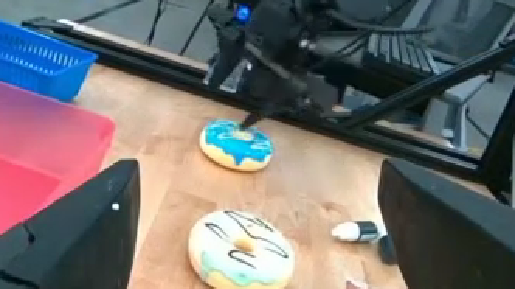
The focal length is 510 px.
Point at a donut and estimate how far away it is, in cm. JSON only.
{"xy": [241, 254], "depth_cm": 36.8}
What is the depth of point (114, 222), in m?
0.09
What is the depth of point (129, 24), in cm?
381.4
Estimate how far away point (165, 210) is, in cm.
44.3
